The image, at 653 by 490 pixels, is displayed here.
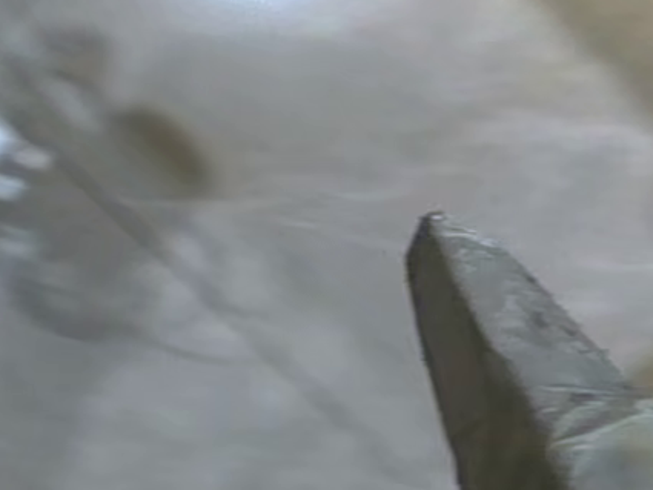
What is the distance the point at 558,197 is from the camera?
831 millimetres

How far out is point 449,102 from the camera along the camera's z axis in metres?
0.800

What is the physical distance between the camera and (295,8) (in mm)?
766

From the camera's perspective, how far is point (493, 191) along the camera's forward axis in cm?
82.2

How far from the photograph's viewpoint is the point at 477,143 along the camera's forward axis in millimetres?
811

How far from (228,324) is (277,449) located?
12.2 centimetres

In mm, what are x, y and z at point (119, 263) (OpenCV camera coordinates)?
(-171, 14, 799)

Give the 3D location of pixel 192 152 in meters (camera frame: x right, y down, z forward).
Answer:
(-0.108, -0.073, 0.783)

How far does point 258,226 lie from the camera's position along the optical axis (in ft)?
2.639

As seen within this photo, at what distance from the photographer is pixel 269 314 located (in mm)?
825

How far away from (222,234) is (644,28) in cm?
34.2

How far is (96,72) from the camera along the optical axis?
2.485ft

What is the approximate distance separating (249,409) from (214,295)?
0.106m

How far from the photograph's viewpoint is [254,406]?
0.846 meters

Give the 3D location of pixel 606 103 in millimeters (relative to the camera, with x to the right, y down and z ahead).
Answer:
(199, -105, 818)
